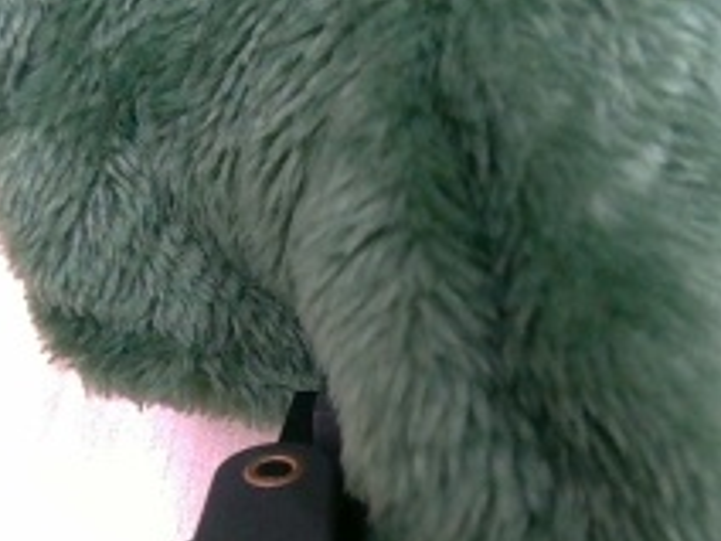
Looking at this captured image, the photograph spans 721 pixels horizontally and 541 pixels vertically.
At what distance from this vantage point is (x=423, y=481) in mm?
68

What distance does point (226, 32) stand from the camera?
8.6 centimetres

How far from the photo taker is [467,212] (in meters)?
0.072

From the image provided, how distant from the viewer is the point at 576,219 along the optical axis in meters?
0.068

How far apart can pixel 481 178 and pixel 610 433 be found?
0.027m

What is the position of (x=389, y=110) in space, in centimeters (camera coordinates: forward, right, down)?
(7.5, 0.3, -1.6)

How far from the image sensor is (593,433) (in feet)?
0.207

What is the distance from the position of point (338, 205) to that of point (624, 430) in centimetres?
3.5

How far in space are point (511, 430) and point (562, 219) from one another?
0.020 meters

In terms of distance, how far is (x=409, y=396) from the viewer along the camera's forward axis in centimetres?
7.0

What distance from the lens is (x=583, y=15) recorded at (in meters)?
0.071

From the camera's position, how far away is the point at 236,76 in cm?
8.5

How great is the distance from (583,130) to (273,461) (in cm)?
4.7

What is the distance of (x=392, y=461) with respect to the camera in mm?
70

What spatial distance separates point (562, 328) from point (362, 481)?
2.5cm

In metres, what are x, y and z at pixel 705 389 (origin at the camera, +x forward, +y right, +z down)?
(0.062, 0.031, 0.011)

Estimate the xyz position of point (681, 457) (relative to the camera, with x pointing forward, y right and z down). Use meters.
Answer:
(0.061, 0.028, 0.016)

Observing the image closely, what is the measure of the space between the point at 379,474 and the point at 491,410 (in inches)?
0.51
